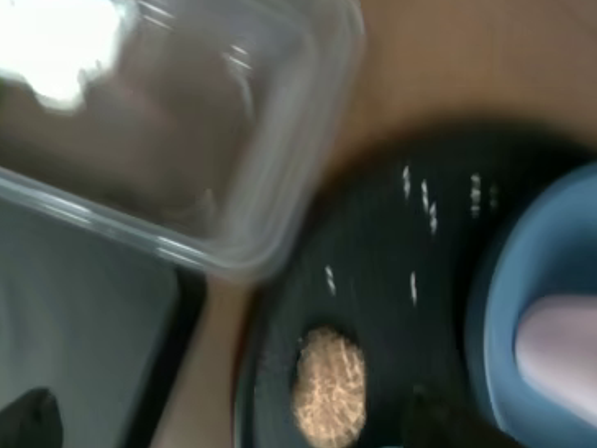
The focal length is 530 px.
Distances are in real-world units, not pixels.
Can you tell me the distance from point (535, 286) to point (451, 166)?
0.330ft

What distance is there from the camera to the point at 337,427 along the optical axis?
30.7 centimetres

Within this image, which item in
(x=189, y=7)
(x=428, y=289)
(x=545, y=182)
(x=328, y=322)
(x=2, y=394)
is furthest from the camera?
(x=545, y=182)

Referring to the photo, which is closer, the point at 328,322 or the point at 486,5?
the point at 328,322

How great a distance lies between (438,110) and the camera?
0.357 meters

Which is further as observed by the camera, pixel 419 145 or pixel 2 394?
pixel 419 145

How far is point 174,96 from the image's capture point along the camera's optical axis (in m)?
0.296

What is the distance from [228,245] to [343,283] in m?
0.132

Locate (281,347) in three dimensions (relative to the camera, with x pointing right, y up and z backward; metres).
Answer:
(-0.011, -0.072, -0.314)

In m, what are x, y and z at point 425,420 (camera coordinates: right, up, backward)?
(0.021, -0.033, -0.091)

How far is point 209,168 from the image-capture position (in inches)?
11.93

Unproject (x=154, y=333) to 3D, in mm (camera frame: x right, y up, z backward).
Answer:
(-81, -62, -291)

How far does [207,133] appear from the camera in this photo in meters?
0.303

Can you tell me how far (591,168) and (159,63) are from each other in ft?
0.861

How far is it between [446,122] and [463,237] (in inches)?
2.95

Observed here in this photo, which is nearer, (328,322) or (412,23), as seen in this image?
(328,322)

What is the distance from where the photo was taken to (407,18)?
0.350 m

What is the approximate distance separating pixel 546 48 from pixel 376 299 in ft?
0.698

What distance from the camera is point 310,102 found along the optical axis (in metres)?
0.237

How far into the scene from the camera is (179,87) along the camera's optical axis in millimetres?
297

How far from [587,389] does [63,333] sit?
28.2 centimetres

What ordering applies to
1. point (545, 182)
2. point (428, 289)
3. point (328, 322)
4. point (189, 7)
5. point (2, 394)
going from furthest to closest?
point (545, 182) > point (428, 289) > point (328, 322) > point (189, 7) > point (2, 394)

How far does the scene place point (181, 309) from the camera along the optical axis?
297 millimetres
